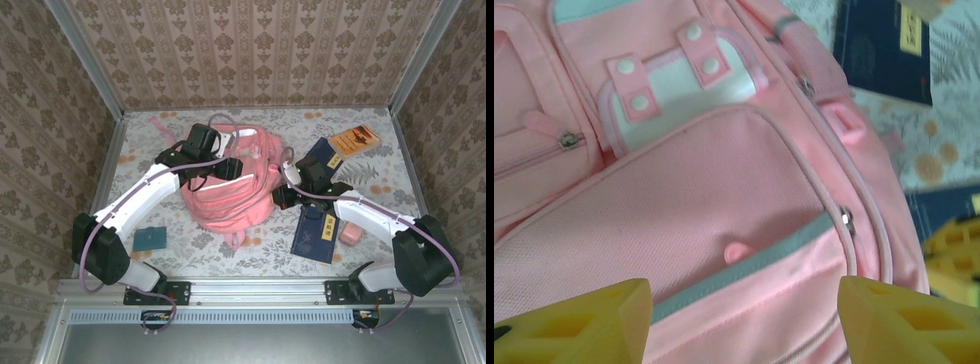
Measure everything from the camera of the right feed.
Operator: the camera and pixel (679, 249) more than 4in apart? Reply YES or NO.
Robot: YES
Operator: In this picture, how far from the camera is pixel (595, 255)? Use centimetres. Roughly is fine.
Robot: 19
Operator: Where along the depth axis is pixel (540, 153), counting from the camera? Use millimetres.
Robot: 203
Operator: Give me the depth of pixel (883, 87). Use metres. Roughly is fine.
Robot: 0.36
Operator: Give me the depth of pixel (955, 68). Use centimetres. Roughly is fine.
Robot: 40
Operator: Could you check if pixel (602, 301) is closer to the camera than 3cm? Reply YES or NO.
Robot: NO
